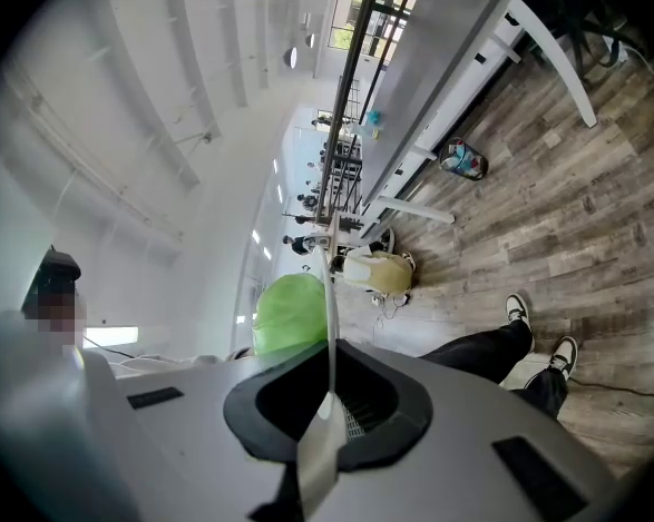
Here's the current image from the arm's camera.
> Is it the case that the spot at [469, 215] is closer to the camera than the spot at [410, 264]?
yes
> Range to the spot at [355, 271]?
It's about 1.41 meters away.
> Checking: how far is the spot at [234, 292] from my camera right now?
2.88 meters, roughly.
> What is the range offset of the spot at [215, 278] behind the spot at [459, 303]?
Roughly 1.85 meters.
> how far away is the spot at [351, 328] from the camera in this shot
Estimated at 3.09 meters.
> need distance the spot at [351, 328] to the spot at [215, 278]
Best guess: 2.72 meters.
